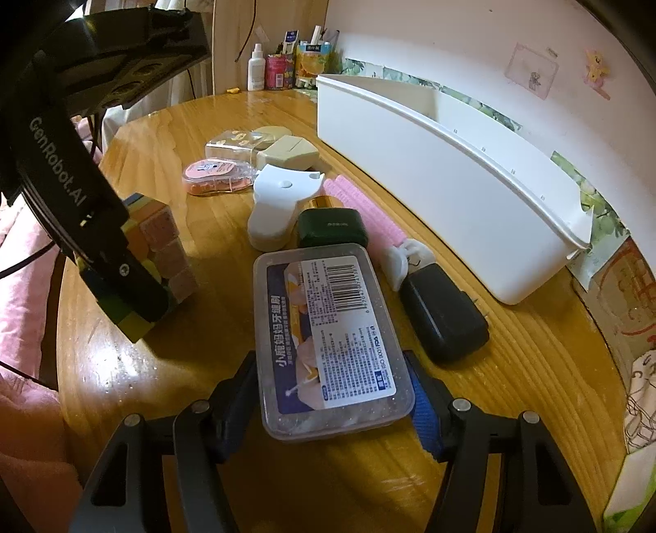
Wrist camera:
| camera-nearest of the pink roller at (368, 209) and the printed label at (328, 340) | printed label |
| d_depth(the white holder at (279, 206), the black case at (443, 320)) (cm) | 4 |
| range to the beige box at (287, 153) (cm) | 20 |
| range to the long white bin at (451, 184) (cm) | 15 |
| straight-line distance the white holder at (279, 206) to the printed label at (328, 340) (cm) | 11 |
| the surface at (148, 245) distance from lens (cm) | 9 |
